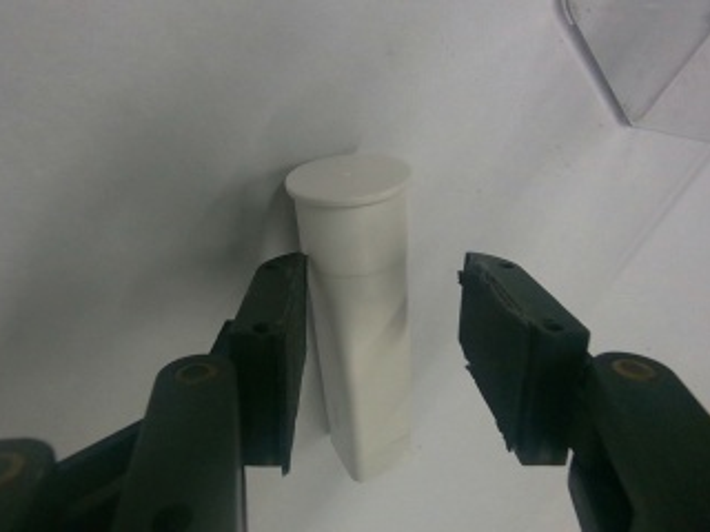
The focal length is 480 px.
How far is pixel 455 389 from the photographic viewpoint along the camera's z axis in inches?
6.61

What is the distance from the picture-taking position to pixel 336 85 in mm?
106

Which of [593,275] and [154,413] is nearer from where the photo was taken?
[154,413]

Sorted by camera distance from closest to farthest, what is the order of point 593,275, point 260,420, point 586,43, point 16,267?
point 260,420 → point 16,267 → point 586,43 → point 593,275

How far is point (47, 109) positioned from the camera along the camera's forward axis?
84mm

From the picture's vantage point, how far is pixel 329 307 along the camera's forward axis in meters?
0.090

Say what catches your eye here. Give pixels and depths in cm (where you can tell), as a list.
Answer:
- clear box [682,43]
- white tube [353,333]: 9.2 cm

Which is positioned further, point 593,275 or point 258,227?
point 593,275

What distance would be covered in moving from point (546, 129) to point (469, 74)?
33 millimetres

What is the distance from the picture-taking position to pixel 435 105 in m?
0.120

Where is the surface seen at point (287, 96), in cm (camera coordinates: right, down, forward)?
(-1.5, -3.6, 10.3)

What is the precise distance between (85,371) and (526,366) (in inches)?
3.70

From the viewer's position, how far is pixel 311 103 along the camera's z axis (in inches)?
4.15

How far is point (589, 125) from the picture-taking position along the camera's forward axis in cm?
14.5

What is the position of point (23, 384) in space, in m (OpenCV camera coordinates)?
(-0.072, 0.026, 0.102)

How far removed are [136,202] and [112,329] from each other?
0.099 ft

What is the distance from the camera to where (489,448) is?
19.3 cm

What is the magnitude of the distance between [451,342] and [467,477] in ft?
0.237
